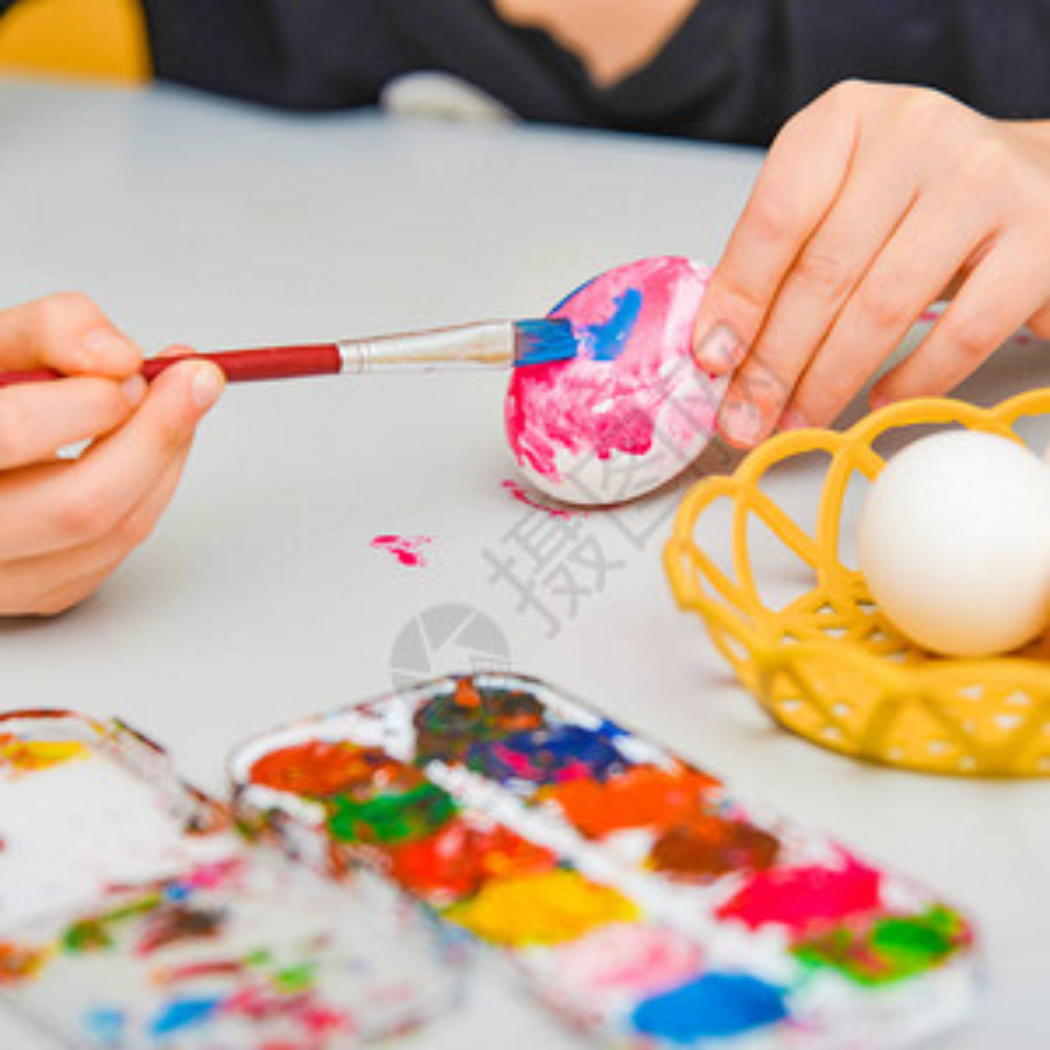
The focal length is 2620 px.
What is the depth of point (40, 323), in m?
0.507
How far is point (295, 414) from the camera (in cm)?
64.6
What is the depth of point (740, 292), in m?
0.573
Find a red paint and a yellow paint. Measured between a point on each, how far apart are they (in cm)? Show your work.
Red paint: pixel (806, 897), depth ≈ 42.8 cm
Yellow paint: pixel (540, 908), depth ≈ 42.8 cm
Difference in the image plane ≈ 4.3 cm
Depth difference = 42.8 - 42.8 = 0.0 cm
Straight-line distance = √(difference in the image plane² + depth difference²) = √(4.3² + 0.0²) = 4.3 cm
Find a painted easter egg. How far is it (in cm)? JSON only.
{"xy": [617, 390], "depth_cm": 56.6}
